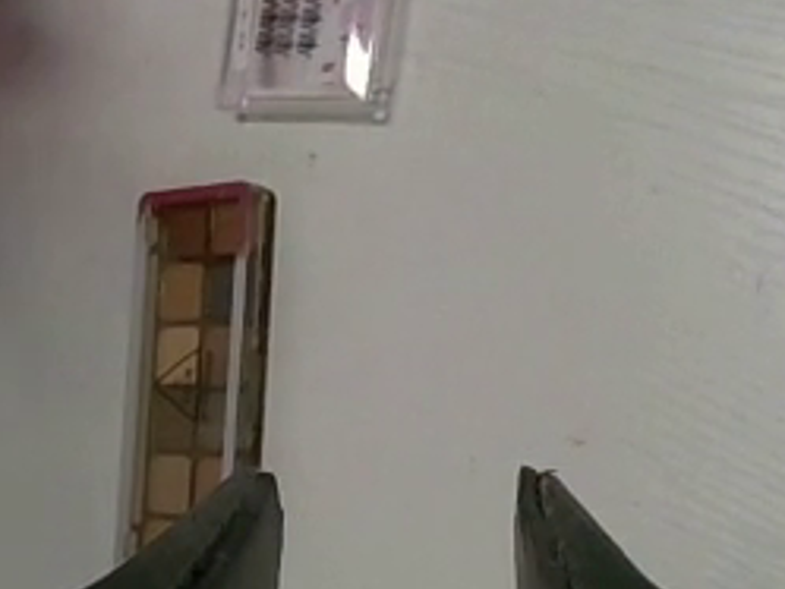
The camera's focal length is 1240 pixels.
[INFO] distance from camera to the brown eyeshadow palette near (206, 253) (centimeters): 40.2
